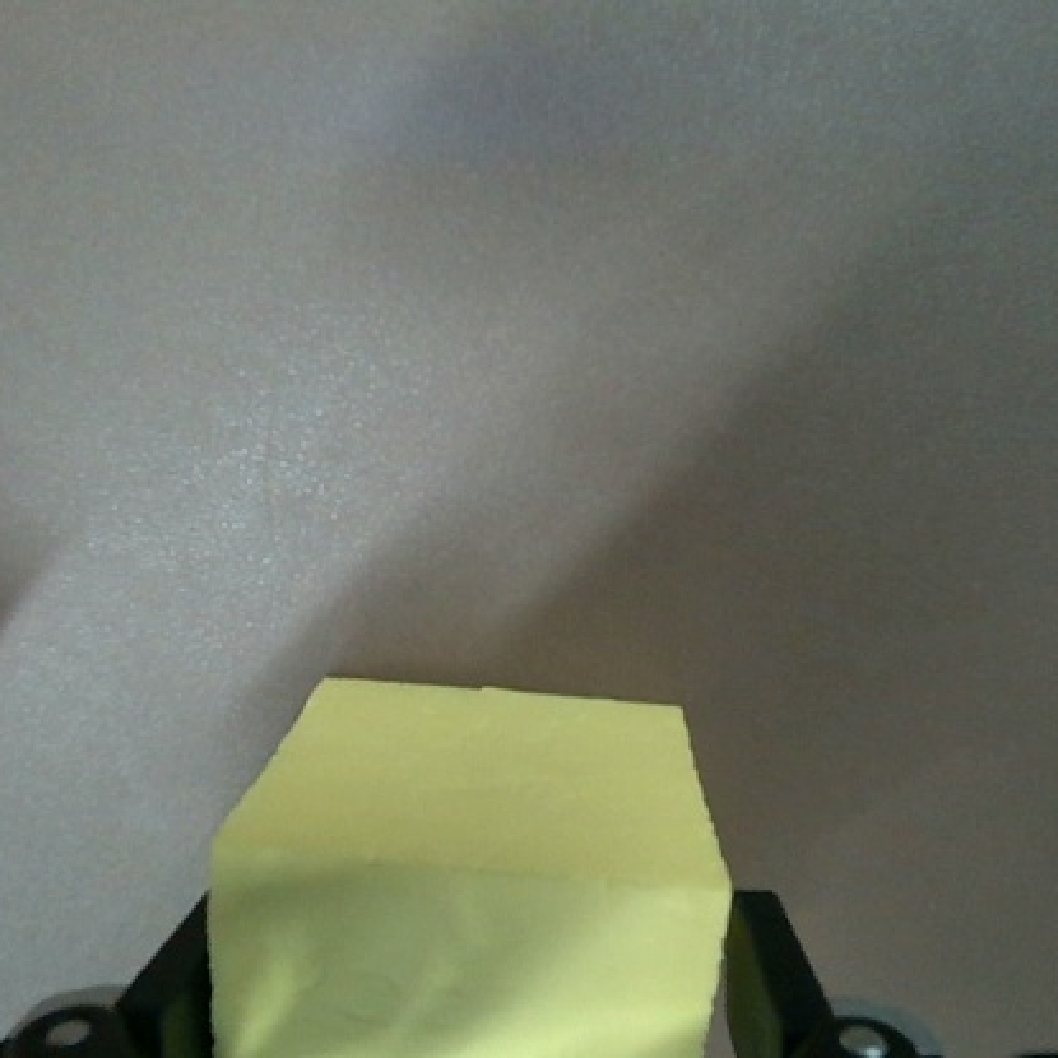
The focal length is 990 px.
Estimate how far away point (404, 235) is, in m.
0.16
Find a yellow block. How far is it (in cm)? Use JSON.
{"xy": [472, 891], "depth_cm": 11.6}
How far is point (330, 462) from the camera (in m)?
0.17
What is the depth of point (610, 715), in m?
0.17
